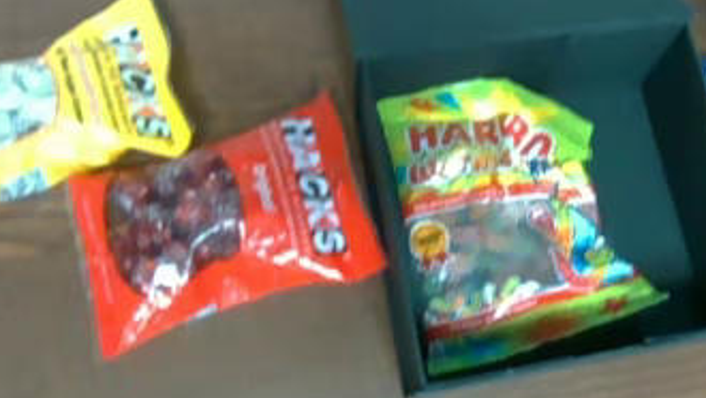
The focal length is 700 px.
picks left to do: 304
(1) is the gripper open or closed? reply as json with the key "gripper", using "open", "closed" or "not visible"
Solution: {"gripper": "not visible"}
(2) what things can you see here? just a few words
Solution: yellow, red and green sweet packets, dark box
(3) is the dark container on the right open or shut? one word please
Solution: open
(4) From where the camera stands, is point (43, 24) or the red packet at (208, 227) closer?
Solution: The red packet at (208, 227) is in front.
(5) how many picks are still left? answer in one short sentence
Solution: there are 304 picks left.
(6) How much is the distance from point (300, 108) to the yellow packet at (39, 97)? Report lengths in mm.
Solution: They're about 147 mm apart.
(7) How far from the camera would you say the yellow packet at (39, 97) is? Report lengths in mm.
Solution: It's roughly 420 mm from the lens.
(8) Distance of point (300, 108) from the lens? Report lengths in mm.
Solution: It's about 459 mm away.
